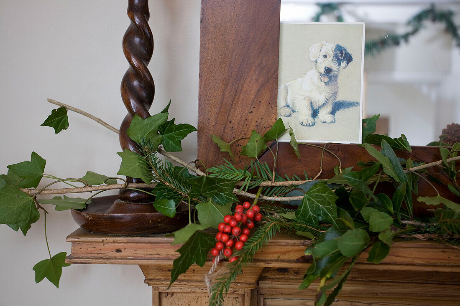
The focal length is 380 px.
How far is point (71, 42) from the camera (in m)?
0.568
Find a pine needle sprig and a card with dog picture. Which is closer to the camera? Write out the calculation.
Pine needle sprig: pixel (242, 260), depth ~ 37.8 cm
Card with dog picture: pixel (322, 81), depth ~ 51.1 cm
Compare the depths: 37.8 < 51.1
Closer to the camera: pine needle sprig
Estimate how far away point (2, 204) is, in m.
0.429
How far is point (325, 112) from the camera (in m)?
0.510
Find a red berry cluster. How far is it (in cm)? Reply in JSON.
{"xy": [235, 229], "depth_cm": 37.9}
